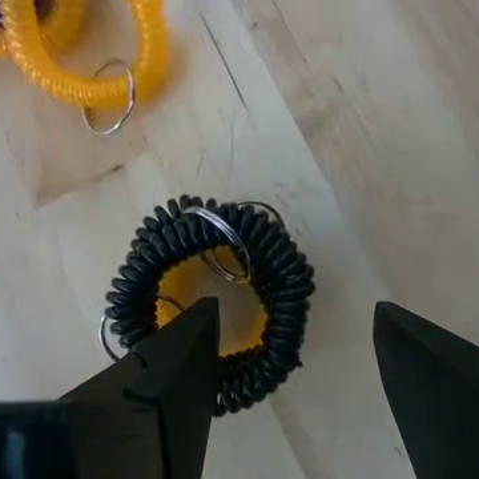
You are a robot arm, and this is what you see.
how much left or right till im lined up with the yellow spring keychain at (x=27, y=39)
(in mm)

Should be 83 mm to the left.

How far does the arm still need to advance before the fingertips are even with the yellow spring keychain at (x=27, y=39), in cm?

The yellow spring keychain at (x=27, y=39): 4.8 cm.

